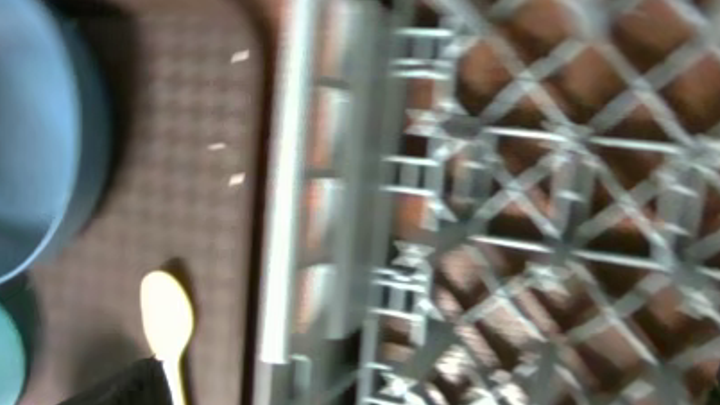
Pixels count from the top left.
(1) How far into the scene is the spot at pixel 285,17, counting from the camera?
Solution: 0.350 meters
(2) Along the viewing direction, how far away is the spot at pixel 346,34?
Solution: 0.256 meters
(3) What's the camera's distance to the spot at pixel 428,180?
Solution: 0.306 meters
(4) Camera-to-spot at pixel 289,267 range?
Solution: 0.243 meters
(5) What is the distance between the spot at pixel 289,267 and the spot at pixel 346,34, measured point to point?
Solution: 0.103 meters
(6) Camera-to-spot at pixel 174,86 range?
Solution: 0.381 meters
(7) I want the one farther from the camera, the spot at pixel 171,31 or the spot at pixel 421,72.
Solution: the spot at pixel 171,31
